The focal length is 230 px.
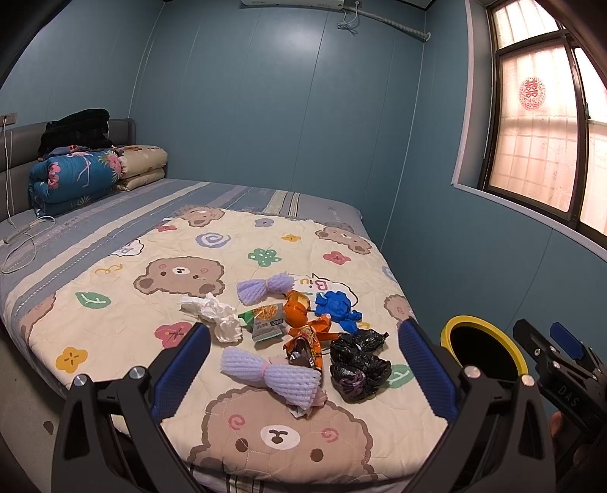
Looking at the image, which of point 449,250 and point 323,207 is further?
point 323,207

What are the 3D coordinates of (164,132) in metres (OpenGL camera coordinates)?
(-1.314, 1.181, -1.674)

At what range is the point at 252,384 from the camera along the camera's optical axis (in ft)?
0.966

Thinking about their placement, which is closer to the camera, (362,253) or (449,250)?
(362,253)

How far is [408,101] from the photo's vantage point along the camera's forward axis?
1445 millimetres

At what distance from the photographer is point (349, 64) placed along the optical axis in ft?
4.487

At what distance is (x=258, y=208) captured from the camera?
129.4cm

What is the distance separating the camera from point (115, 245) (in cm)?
62.6

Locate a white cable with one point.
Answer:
(23, 243)

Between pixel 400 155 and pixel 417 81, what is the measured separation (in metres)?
0.721

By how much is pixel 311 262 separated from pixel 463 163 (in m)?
0.955

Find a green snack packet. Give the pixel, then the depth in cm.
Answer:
[265, 322], 39.1 cm

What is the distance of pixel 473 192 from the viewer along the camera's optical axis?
79.2cm

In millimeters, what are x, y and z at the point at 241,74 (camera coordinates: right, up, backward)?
(-515, 1529, -1454)

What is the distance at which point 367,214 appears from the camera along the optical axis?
1891 millimetres

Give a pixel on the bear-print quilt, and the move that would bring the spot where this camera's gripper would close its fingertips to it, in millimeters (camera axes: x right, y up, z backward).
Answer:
(114, 303), offset (-393, -60, -229)

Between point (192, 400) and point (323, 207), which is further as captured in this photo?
point (323, 207)

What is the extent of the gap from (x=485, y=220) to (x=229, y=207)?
1.247 meters

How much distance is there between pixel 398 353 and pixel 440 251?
0.844 meters

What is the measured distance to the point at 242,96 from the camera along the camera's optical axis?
60.71 inches
